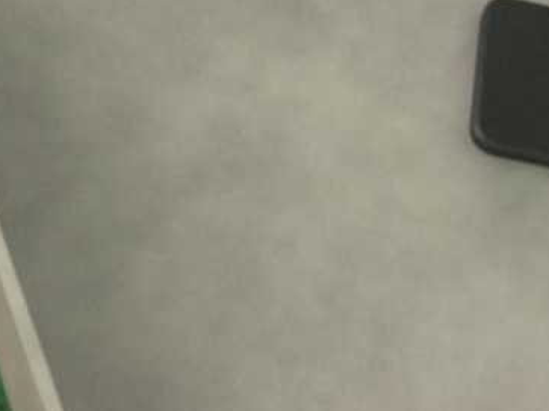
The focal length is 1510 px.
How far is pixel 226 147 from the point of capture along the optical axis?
0.552 m

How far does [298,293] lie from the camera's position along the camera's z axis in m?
0.528

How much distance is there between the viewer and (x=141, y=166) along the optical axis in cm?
54.3

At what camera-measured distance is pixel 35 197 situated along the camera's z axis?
20.87 inches

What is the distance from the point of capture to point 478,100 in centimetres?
57.0

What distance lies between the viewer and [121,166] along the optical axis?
541 mm

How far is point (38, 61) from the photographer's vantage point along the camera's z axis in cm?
55.7

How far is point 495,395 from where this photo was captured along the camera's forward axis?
1.713 ft

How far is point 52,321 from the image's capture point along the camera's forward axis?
0.509 meters
